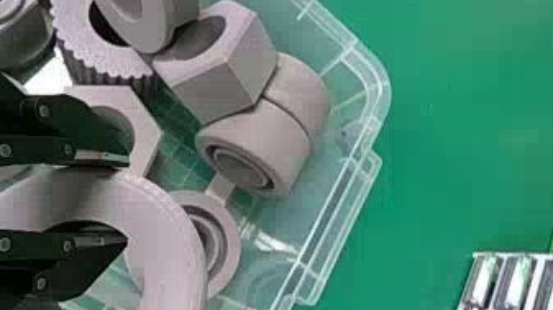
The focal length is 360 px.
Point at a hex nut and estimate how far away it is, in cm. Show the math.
Pixel: (217, 63)
Edge pixels: (178, 98), (263, 28)
Span in pixels = sqrt((263 - 178)**2 + (98 - 28)**2) = 110 px
True span ~ 8.5 cm
Depth = focal length * true span / span in pixels = 360 * 8.5 / 110 = 27.8 cm
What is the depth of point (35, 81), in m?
0.324
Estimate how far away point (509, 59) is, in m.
0.602
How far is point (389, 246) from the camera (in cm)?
46.1
